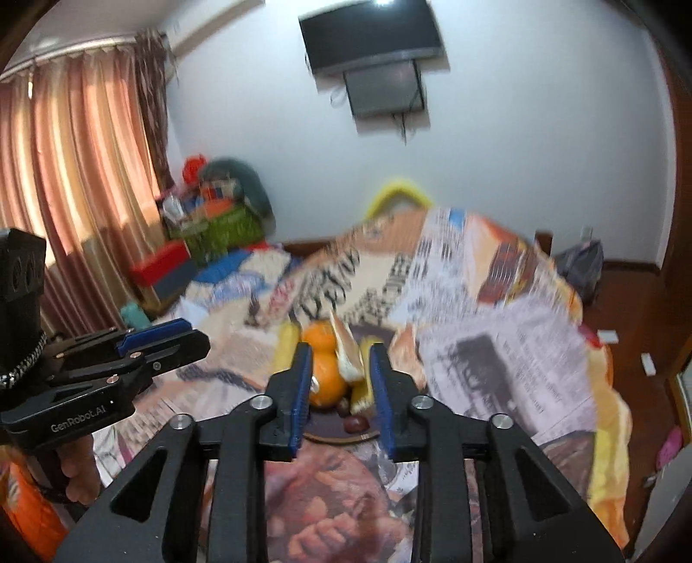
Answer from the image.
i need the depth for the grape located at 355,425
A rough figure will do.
Approx. 26 centimeters

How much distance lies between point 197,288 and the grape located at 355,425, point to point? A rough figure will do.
Approx. 97 centimeters

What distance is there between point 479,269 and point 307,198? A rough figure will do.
Approx. 138 centimeters

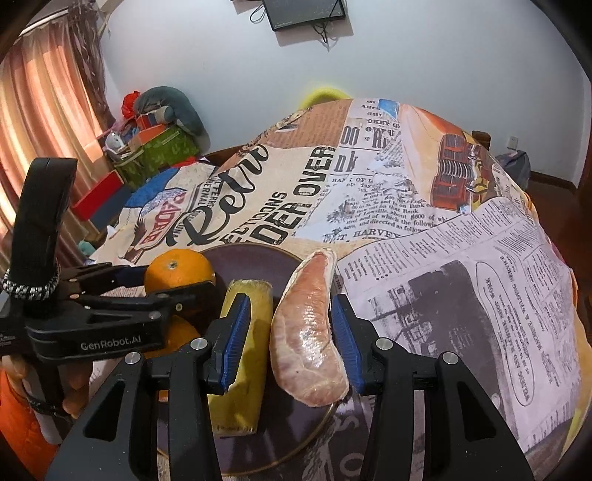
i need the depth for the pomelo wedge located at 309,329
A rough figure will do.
Approx. 13 centimeters

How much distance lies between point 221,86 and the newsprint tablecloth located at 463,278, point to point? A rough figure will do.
Approx. 158 centimeters

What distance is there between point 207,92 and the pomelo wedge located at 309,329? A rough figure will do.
Approx. 163 centimeters

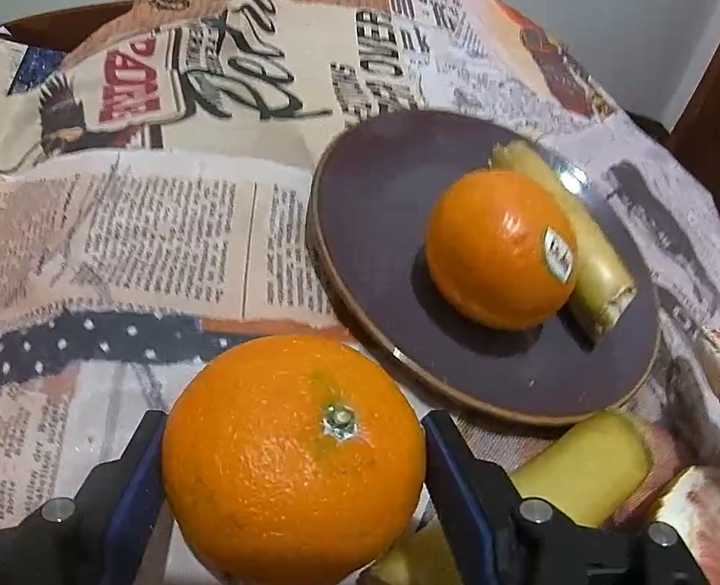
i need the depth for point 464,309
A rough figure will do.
Approx. 18 centimeters

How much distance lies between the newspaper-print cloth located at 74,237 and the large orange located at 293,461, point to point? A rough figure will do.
Approx. 15 centimeters

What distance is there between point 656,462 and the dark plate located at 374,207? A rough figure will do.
Approx. 18 centimeters

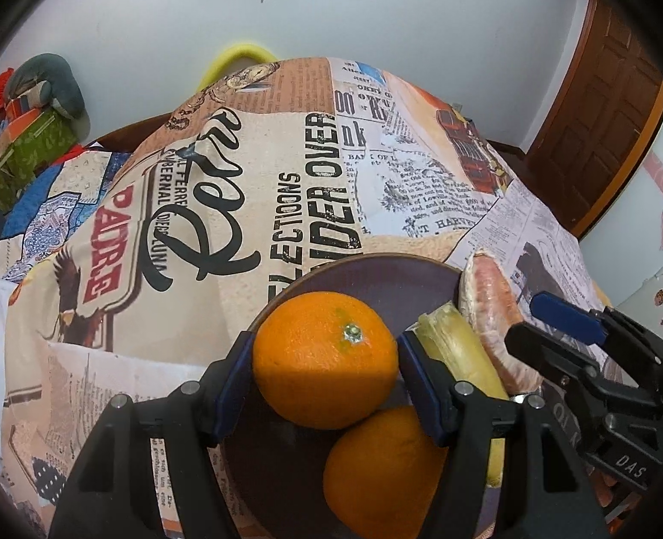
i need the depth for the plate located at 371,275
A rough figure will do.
Approx. 15 centimeters

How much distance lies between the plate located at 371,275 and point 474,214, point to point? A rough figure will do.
Approx. 16 centimeters

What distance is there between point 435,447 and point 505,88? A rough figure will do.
Approx. 204 centimeters

